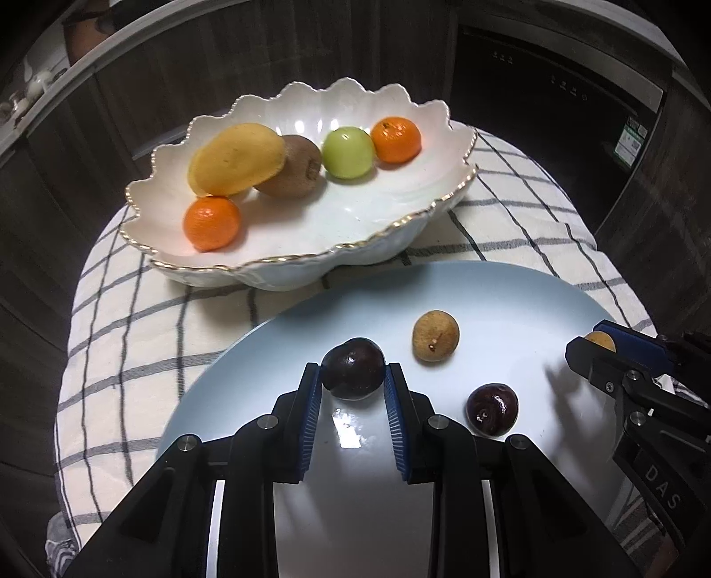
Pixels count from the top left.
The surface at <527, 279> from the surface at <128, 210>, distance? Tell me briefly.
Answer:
Somewhere around 44.4 cm.
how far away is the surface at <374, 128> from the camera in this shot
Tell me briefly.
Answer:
That's 21.5 cm.
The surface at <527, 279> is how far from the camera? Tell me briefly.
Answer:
Estimated at 15.5 cm.
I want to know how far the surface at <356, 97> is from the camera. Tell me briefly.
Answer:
I'd say 24.8 cm.
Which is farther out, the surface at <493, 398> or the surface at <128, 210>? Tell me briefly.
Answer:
The surface at <128, 210> is the farther one.
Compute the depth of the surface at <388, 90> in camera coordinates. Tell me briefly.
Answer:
Its depth is about 22.9 cm.
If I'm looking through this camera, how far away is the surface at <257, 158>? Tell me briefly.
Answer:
The camera is 15.4 cm from the surface at <257, 158>.
